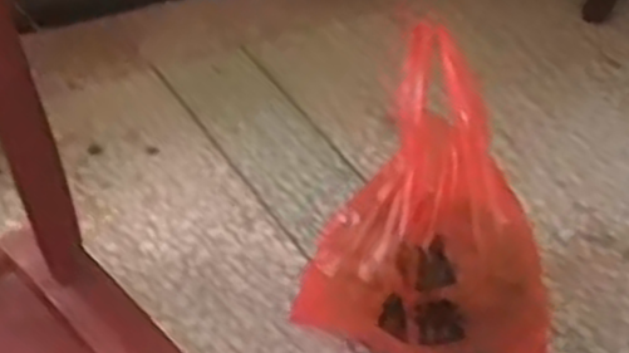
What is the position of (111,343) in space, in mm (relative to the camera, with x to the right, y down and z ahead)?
(-140, 115, 673)

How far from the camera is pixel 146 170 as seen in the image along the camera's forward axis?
1277 millimetres

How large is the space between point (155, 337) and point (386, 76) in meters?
0.842

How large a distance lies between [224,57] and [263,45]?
0.216 feet

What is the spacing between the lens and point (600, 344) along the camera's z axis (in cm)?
113.3

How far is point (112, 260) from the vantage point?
1.166 meters

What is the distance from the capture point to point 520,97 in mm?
1454

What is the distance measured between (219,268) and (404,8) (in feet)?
1.918

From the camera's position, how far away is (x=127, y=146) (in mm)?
1306

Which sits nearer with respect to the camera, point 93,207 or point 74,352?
point 74,352

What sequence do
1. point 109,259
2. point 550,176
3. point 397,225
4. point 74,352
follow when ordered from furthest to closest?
point 550,176, point 109,259, point 397,225, point 74,352

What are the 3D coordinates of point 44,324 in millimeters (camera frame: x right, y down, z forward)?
(-190, 104, 688)

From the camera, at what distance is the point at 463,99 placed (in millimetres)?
1005

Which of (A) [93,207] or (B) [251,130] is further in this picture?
(B) [251,130]

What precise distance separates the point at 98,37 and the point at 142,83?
99 mm

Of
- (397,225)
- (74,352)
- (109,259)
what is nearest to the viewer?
(74,352)

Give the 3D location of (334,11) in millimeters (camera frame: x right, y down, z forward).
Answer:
(31, -255, 1541)

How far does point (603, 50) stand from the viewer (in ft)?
5.080

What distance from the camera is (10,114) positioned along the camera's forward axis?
2.182 ft

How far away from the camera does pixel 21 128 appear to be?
669mm

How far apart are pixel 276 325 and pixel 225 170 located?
10.18 inches

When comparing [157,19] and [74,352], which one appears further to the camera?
[157,19]

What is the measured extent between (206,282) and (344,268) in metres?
0.208
